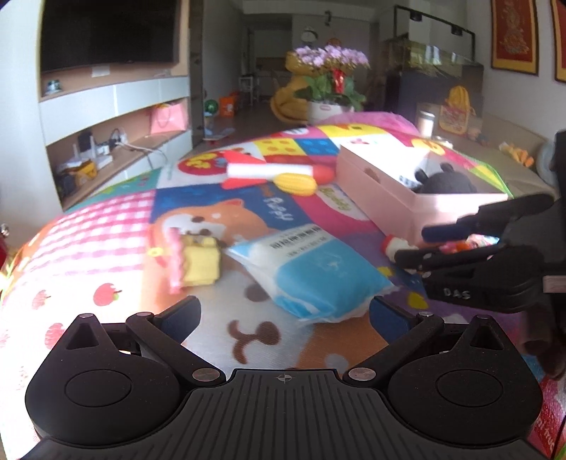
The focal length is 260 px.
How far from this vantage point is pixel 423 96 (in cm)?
194.9

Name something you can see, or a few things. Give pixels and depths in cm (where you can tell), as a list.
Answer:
- sofa (517, 166)
- flower pot (329, 103): 124.3 cm
- blue tissue pack (311, 265): 18.4 cm
- bright cartoon mat (117, 226): 28.7 cm
- yellow corn toy (295, 184): 37.1 cm

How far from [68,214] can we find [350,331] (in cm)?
45.4

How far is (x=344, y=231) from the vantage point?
0.305 m

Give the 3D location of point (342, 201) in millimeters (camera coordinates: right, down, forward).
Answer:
(86, -47, 374)

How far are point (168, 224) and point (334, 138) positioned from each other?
48.4cm

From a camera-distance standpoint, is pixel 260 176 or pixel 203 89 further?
pixel 203 89

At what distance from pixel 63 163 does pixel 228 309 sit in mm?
1465

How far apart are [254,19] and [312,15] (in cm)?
125.8

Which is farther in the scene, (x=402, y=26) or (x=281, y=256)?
(x=402, y=26)

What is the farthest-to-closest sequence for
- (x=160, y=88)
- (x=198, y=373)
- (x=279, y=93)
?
(x=279, y=93) → (x=160, y=88) → (x=198, y=373)

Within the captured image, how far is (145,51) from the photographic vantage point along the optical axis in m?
1.409

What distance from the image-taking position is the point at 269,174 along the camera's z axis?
0.394 m

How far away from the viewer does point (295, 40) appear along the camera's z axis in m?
4.653

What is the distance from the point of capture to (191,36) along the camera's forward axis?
196.3 centimetres

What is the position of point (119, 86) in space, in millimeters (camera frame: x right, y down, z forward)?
(-950, -851, 1142)

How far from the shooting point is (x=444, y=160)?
398 millimetres

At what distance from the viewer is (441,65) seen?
197.9cm
